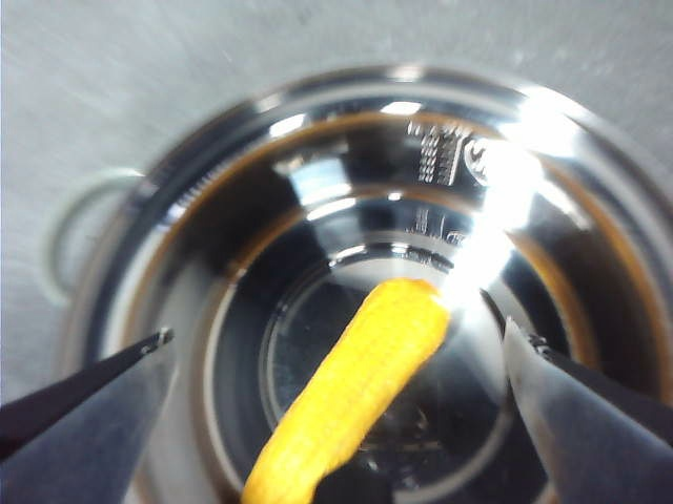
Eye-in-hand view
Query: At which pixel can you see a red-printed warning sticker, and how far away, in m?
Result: I can't see the red-printed warning sticker here.
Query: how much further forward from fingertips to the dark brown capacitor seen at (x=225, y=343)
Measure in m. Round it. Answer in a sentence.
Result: No dark brown capacitor in view, so I can't say.
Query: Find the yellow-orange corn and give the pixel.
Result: (x=357, y=394)
